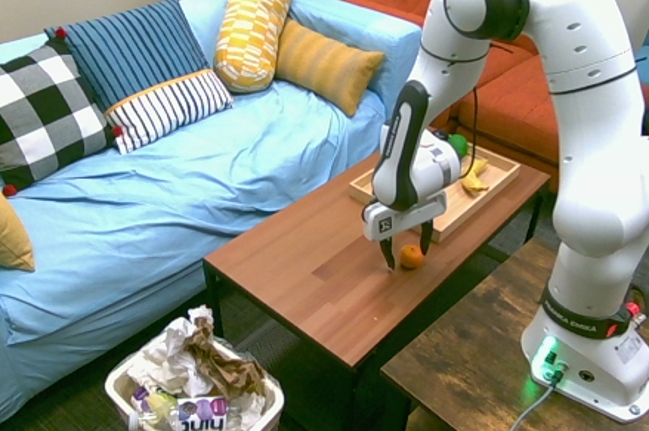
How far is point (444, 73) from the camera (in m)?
0.947
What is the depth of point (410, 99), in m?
0.978
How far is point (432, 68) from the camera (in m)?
0.955
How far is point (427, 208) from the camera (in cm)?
127.2
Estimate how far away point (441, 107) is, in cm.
97.2
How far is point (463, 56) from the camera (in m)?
0.927
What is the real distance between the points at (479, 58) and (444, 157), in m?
0.218
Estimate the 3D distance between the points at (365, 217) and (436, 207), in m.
0.172
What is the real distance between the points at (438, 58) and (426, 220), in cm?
44.3
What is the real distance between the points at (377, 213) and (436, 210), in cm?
15.5
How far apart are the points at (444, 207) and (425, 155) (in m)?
0.242
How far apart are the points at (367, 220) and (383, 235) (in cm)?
5.2
